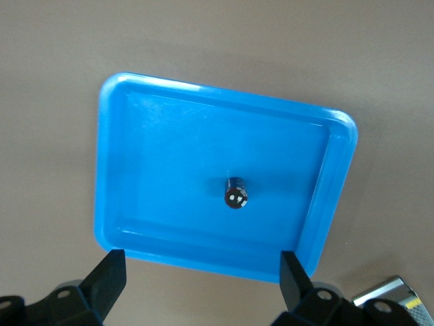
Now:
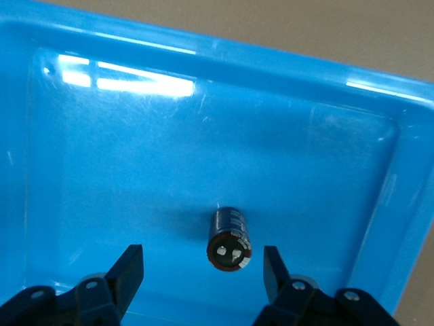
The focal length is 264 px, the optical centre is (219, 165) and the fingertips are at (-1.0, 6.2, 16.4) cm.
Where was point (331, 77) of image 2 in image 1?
[291, 107]
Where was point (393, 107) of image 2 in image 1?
[326, 121]
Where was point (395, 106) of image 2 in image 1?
[326, 121]
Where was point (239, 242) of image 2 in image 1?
[241, 192]
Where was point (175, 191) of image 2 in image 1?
[204, 168]
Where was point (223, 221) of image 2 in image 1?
[232, 183]
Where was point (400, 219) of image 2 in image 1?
[329, 180]
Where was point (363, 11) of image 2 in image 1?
[308, 69]
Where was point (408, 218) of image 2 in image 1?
[332, 179]
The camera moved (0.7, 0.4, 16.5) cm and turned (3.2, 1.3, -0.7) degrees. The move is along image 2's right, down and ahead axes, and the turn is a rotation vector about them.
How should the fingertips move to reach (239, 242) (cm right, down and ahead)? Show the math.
Match in image 1: (241, 192)
Lens distortion: small
Corrected for the turn = (241, 192) rotated by (-3.2, -1.3, 0.7) degrees = (235, 207)
Shift in y = 207 - 242 = -35 px
Pixels from centre = 207 - 165 = 42 px
Depth = (focal length * move down - pixels from centre * move ahead) / shift = (264 * 0.4 - 42 * 16.5) / (-35) = (105.6 - 693) / (-35) = -587.4 / (-35) = 16.8 cm
Right of the camera = (x - centre x) * depth / focal length = (239 - 219) * 16.8 / 264 = 1.3 cm
Down from the camera = (y - centre y) * depth / focal length = (242 - 165) * 16.8 / 264 = 4.9 cm
Offset = (right, down, depth) - fingertips = (1.3, 4.9, 16.8) - (-1.0, 6.2, 16.4) = (2.3, -1.3, 0.4) cm
Between the fingers? maybe
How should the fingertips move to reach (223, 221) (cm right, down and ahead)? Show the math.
Match in image 1: (232, 183)
Lens distortion: small
Corrected for the turn = (232, 183) rotated by (-3.2, -1.3, 0.7) degrees = (226, 198)
Shift in y = 198 - 221 = -23 px
Pixels from centre = 198 - 165 = 33 px
Depth = (focal length * move down - pixels from centre * move ahead) / shift = (264 * 0.4 - 33 * 16.5) / (-23) = (105.6 - 544.5) / (-23) = -438.9 / (-23) = 19.1 cm
Right of the camera = (x - centre x) * depth / focal length = (223 - 219) * 19.1 / 264 = 0.3 cm
Down from the camera = (y - centre y) * depth / focal length = (221 - 165) * 19.1 / 264 = 4.1 cm
Offset = (right, down, depth) - fingertips = (0.3, 4.1, 19.1) - (-1.0, 6.2, 16.4) = (1.3, -2.1, 2.7) cm
Between the fingers? no
